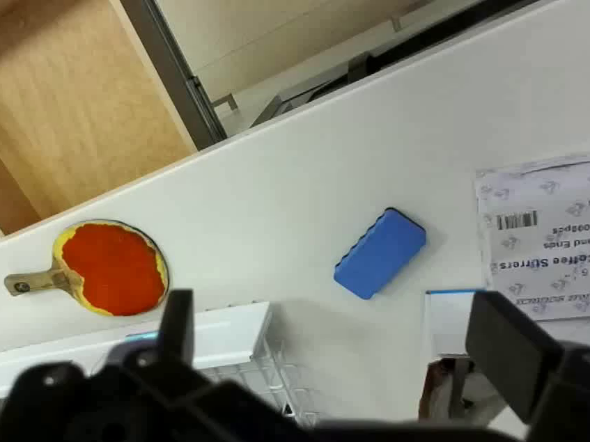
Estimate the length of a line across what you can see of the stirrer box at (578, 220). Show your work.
Actual size ≈ 14.7 cm
Edges: (574, 155), (585, 317)
Size in the image = √((585 - 574)² + (317 - 155)²) = 162 px
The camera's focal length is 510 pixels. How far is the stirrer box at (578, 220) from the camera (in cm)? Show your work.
Depth = focal length · actual size / size in the image = 510 · 14.7 / 162 = 46.3 cm
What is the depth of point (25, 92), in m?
0.89
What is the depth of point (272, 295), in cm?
62.6
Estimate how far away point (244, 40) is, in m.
1.32
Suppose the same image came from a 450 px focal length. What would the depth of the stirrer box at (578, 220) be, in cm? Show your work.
Depth = focal length · actual size / size in the image = 450 · 14.7 / 162 = 40.8 cm
